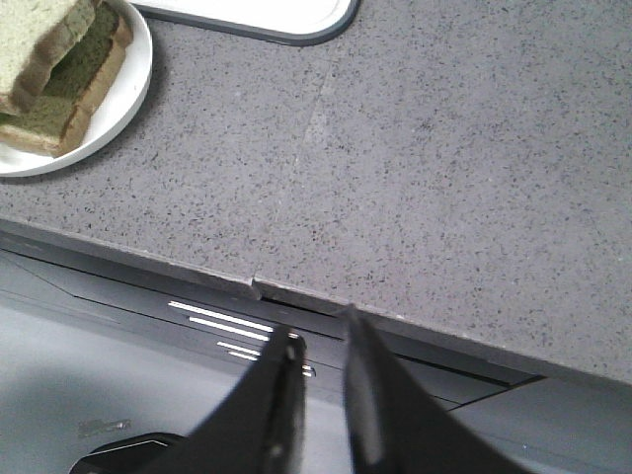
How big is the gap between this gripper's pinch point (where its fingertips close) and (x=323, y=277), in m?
0.195

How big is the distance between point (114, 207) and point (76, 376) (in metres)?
1.015

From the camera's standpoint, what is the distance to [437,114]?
0.359 metres

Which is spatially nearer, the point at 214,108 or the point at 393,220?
the point at 393,220

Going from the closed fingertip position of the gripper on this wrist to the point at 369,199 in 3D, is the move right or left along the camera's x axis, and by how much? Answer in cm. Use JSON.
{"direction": "right", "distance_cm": 3.6}

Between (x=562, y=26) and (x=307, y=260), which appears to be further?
(x=562, y=26)

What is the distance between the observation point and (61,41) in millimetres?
321

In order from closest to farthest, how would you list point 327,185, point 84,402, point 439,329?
point 439,329
point 327,185
point 84,402

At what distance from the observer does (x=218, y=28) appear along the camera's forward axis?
402 mm

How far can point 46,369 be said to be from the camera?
3.896 ft

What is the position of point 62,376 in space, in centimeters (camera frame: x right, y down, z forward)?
(-60.2, 36.4, 118.0)

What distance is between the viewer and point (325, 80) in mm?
378

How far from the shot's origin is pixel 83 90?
0.357 meters

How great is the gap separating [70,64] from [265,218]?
192 mm

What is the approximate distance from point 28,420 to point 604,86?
4.252ft

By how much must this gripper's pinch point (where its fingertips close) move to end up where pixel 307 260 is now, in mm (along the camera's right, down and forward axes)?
(-6, -9, 200)

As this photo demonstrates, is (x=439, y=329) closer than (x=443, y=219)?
Yes

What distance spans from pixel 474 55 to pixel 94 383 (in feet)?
3.749

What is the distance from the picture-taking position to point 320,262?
12.43 inches

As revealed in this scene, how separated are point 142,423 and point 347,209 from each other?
1.014 metres

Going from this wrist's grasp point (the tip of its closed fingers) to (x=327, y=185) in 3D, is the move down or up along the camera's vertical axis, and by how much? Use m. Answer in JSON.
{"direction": "up", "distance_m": 0.060}

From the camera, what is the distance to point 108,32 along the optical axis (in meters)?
0.380

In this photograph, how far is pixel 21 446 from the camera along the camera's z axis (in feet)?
3.655

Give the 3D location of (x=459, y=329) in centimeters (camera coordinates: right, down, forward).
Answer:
(8.8, 6.2, 29.3)

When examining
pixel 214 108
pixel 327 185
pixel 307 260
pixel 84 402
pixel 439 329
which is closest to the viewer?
pixel 439 329

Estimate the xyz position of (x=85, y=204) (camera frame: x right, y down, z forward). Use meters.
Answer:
(-0.159, -0.014, 0.343)

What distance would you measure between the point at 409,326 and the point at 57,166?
10.36 inches
